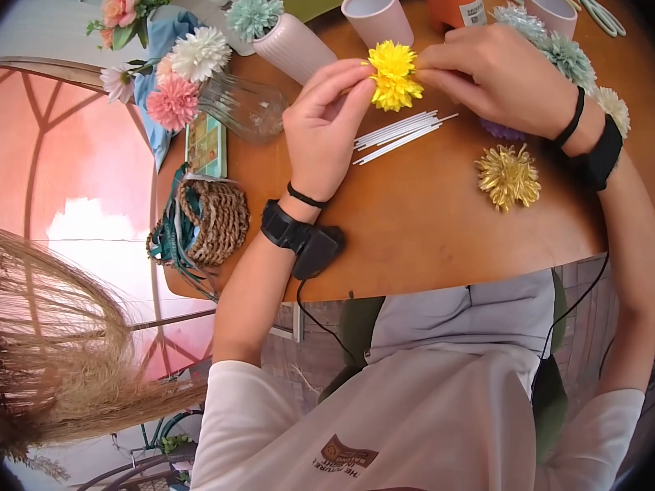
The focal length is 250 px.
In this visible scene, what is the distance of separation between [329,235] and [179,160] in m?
0.489

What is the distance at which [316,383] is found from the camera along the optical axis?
1.143 meters

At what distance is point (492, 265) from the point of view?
0.208 meters

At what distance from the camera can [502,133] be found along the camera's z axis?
0.568 feet

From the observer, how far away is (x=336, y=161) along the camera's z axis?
215mm

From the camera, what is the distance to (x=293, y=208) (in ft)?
0.835

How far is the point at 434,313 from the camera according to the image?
0.448 metres

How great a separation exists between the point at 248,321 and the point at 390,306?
1.072 ft

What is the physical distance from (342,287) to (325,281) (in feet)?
0.078

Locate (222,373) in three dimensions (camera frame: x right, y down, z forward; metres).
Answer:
(-0.127, 0.157, 0.259)

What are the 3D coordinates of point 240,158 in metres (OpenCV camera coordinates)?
(-0.141, -0.142, 0.375)

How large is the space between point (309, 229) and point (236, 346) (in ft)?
0.611

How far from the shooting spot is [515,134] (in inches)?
6.46

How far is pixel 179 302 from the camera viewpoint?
90.6cm

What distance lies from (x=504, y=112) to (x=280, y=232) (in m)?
0.234

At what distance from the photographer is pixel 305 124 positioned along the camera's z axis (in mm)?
194

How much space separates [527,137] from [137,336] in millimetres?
1023

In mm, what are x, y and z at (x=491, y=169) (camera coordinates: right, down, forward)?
(149, -67, 184)
